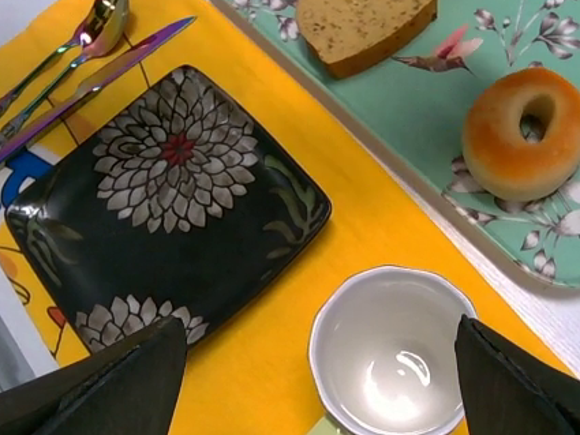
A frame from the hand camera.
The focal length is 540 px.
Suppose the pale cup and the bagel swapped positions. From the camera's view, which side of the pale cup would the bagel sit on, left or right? left
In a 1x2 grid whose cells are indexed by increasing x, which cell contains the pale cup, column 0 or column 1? column 1
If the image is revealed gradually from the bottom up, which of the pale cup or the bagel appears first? the pale cup
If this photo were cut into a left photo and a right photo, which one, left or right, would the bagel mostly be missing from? left
